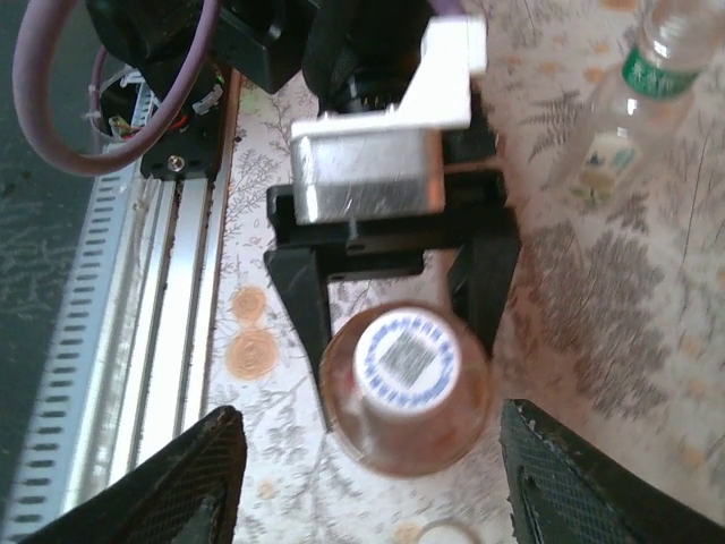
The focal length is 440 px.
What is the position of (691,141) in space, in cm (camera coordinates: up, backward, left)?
(11.6, -37.6, -28.2)

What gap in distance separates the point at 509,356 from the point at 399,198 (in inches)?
9.13

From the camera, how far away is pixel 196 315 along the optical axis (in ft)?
1.138

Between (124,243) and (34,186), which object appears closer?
(124,243)

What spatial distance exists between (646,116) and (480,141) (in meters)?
0.204

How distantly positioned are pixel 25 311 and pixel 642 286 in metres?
0.488

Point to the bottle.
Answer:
[406,430]

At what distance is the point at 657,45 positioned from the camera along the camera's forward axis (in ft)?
0.772

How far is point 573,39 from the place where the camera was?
0.436 m

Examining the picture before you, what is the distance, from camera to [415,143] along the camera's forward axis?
0.116m

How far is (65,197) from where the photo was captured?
0.402 m

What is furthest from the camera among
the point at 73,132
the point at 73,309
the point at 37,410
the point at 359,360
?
the point at 73,132

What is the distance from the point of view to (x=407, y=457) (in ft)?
0.479

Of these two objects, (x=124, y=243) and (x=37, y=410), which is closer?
(x=37, y=410)

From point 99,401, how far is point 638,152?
16.17 inches

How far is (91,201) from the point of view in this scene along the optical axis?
39.8 centimetres

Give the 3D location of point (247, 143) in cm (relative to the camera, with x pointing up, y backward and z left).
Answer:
(12.6, -41.6, 11.0)

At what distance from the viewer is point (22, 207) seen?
39.9cm

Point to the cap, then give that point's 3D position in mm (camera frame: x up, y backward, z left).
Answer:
(406, 360), at (-23, -120, -11)
